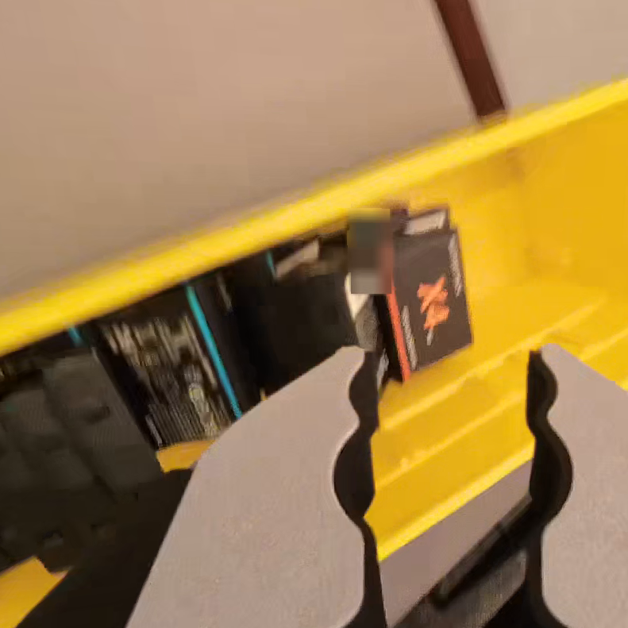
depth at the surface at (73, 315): 147 mm
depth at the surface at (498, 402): 235 mm
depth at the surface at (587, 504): 78 mm
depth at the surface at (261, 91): 256 mm
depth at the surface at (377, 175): 166 mm
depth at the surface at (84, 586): 79 mm
